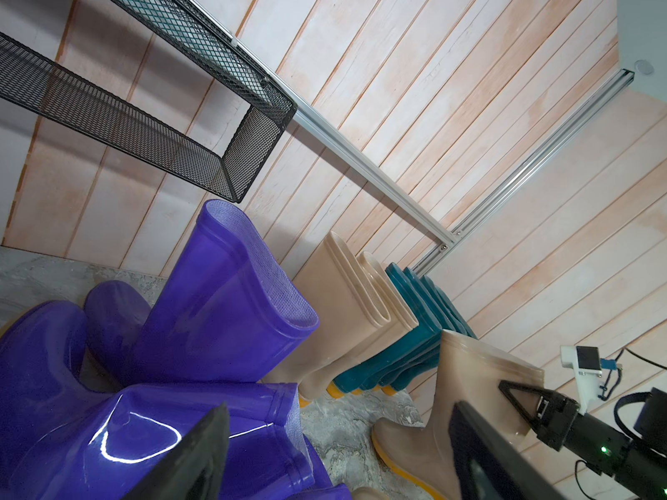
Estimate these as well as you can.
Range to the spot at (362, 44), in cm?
Estimated at 44.4 cm.

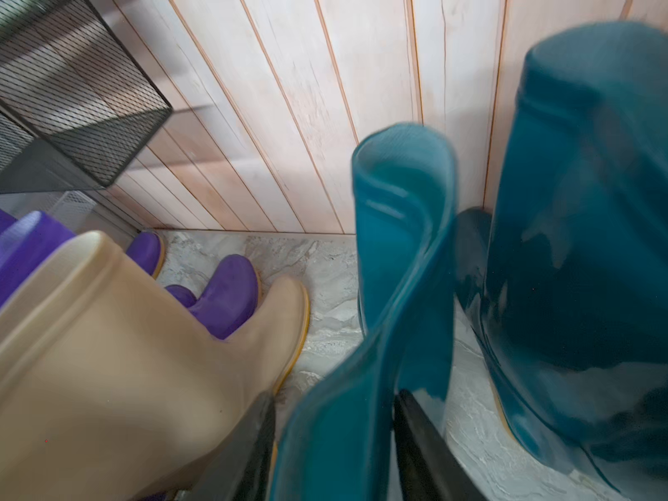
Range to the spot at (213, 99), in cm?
Estimated at 35.3 cm.

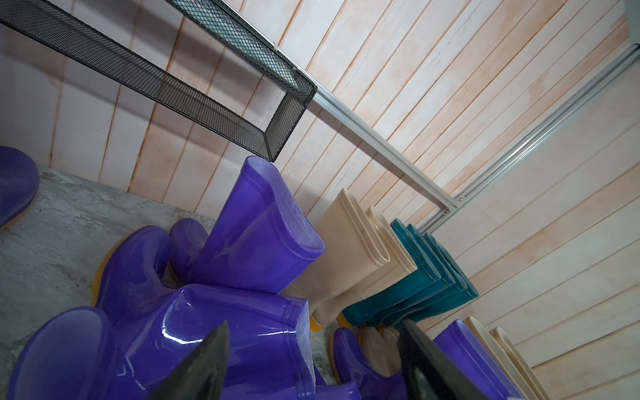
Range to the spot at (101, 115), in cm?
Estimated at 38.6 cm.

